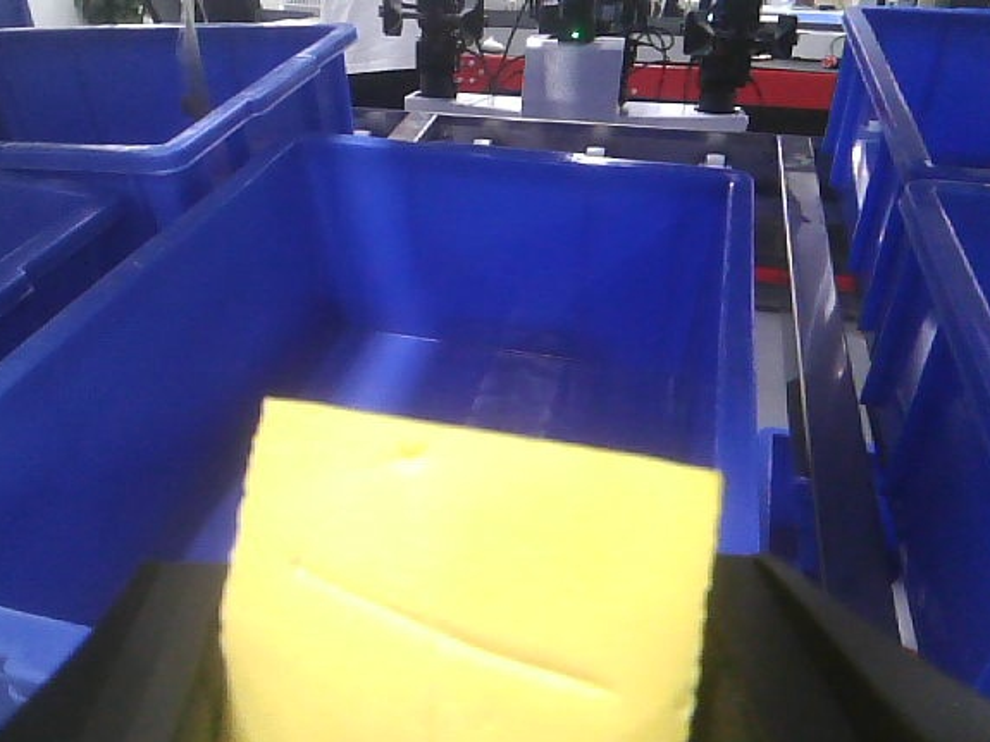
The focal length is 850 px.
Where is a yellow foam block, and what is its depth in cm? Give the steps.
Pixel: (465, 610)
Edge pixels: (222, 609), (697, 670)
Span in pixels = √((697 − 222)² + (670 − 609)²) = 479 px
True span ≈ 4.8 cm
Depth = focal length × true span / span in pixels = 850 × 4.8 / 479 = 8.5 cm
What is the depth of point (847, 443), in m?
0.591
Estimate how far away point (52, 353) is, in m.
0.433
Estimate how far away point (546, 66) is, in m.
1.196
